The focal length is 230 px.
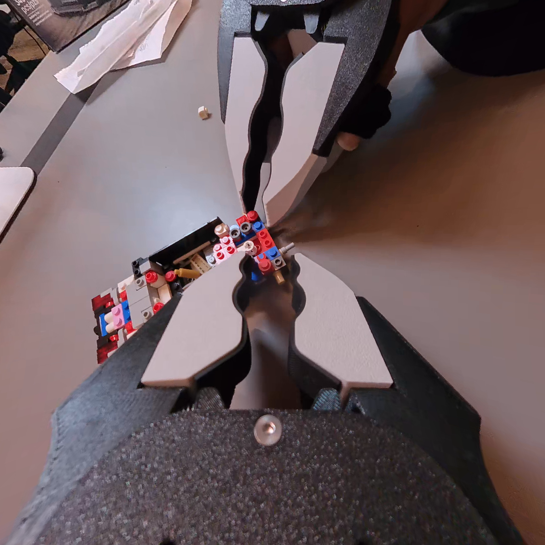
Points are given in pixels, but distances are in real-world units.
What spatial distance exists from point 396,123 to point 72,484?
0.803ft

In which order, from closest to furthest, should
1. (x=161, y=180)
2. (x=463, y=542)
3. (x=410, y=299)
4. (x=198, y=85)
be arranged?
(x=463, y=542)
(x=410, y=299)
(x=161, y=180)
(x=198, y=85)

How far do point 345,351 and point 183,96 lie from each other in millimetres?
318

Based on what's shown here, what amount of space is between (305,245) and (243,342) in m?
0.103

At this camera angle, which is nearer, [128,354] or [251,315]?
[128,354]

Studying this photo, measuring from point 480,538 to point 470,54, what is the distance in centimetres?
27.0

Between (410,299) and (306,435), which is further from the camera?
(410,299)

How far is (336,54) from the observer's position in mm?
97

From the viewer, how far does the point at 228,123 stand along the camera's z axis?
0.140 m

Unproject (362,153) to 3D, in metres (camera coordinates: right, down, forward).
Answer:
(0.069, -0.091, 0.175)

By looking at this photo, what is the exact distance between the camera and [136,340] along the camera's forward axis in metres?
0.073

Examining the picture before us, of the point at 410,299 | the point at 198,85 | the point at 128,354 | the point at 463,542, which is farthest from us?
the point at 198,85

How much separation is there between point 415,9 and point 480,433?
0.204m

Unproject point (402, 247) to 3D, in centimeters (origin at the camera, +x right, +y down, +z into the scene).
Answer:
(8.2, -1.6, 14.5)

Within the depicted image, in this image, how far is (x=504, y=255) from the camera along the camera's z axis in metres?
0.129

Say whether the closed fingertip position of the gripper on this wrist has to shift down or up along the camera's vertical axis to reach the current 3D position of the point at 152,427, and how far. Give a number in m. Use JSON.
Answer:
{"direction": "down", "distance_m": 0.043}

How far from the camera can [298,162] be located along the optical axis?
0.121m

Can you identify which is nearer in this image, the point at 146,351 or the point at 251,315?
the point at 146,351

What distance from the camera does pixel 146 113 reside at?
0.266m

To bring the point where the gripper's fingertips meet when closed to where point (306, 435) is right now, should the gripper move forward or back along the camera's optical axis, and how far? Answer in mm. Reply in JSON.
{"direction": "back", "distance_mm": 95}

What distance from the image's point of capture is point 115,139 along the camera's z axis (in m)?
0.263

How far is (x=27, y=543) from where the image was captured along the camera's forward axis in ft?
0.123

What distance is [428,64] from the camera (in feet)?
0.615

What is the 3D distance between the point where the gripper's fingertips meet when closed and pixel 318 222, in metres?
0.049

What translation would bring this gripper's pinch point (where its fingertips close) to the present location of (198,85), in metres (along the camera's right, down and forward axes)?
(-0.083, -0.203, 0.116)

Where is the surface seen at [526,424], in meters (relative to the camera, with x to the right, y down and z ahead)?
(0.116, 0.069, 0.105)

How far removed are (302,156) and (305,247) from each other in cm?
6.1
